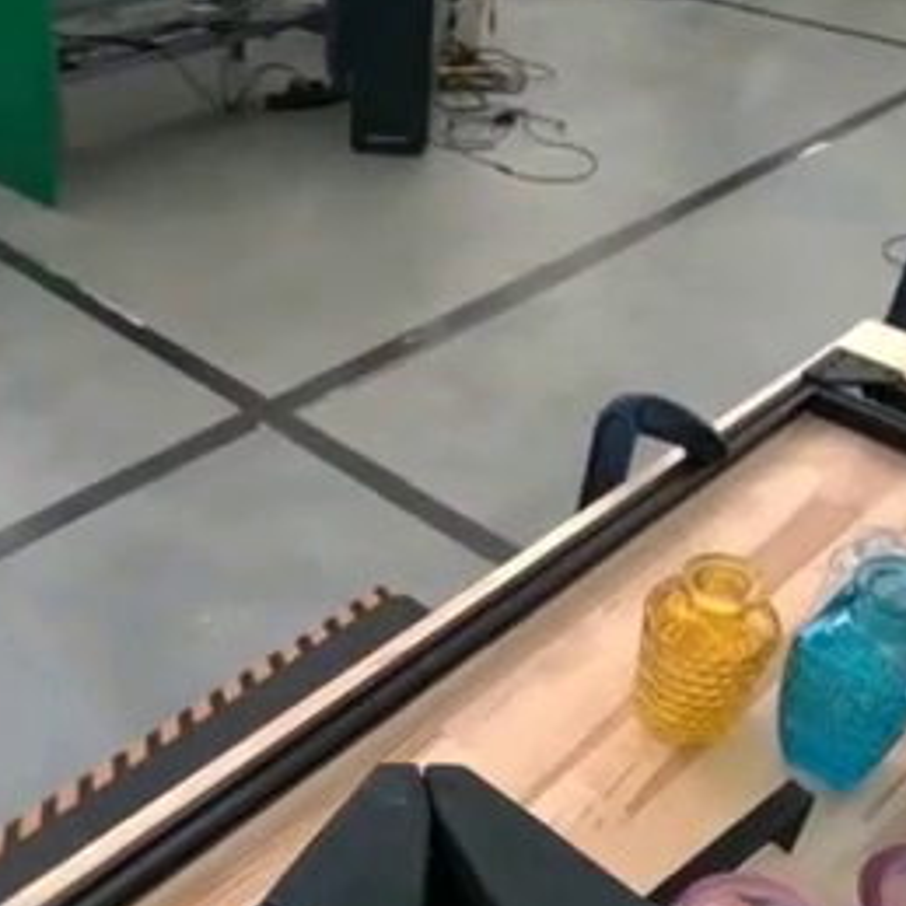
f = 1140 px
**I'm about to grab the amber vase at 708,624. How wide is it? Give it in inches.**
about 2.7in

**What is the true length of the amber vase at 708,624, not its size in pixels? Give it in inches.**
about 4.3in

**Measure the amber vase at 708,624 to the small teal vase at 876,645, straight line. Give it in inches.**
about 3.2in

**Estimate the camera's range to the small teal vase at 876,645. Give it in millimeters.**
about 559mm

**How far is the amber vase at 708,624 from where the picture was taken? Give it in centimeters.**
about 59.5cm

